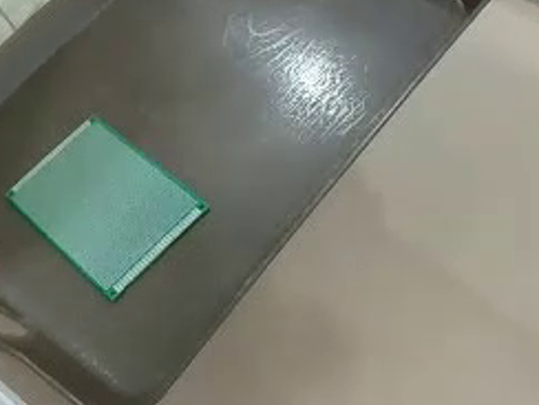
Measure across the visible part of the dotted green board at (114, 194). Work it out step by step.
Real size ≈ 8.7 cm
Endpoints: (60, 249), (149, 160)
Size in pixels = √((149 - 60)² + (249 - 160)²) = 126 px
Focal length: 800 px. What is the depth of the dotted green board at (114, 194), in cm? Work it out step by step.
Distance = focal length · real size / size in pixels = 800 · 8.7 / 126 = 55.2 cm
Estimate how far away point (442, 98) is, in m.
0.727
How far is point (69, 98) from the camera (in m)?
0.573
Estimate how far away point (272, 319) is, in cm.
62.9
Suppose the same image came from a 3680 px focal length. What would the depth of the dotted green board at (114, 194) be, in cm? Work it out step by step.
Distance = focal length · real size / size in pixels = 3680 · 8.7 / 126 = 254.1 cm
